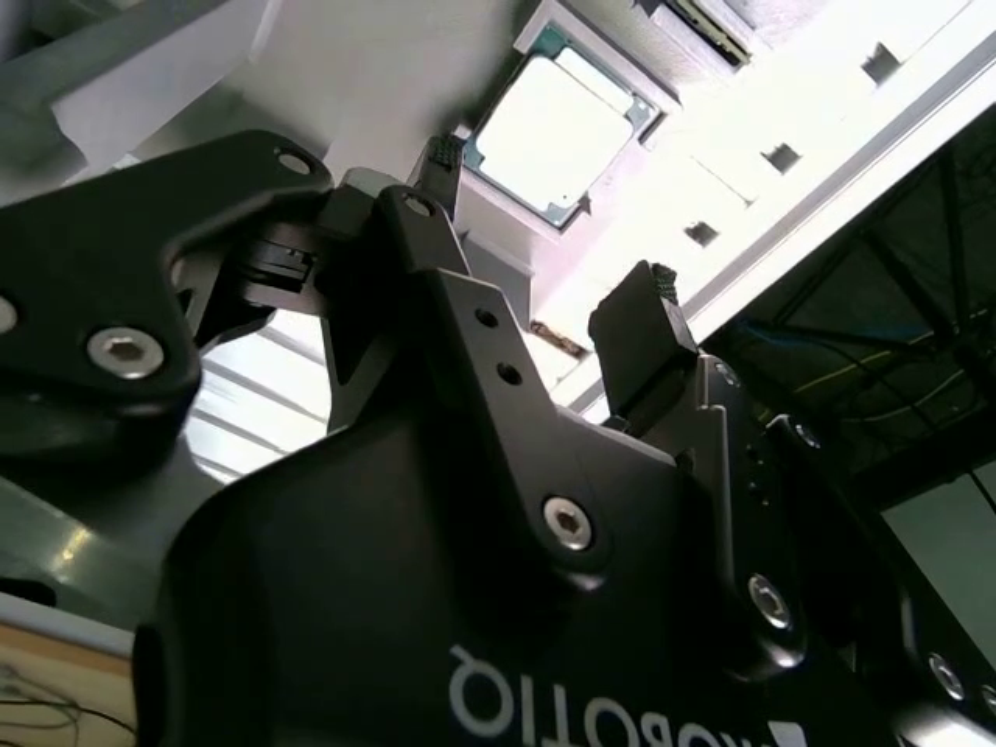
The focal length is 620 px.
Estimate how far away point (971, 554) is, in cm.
102.9
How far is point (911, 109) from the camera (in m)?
0.214
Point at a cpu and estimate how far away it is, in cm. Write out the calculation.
Position in the image: (557, 133)
Edge pixels: (504, 192), (600, 71)
Apparent size = √((600 − 504)² + (192 − 71)²) = 154 px
Physical size ≈ 5.1 cm
Distance from the camera = focal length × physical size ÷ apparent size = 620 × 5.1 ÷ 154 = 20.5 cm
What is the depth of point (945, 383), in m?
1.365
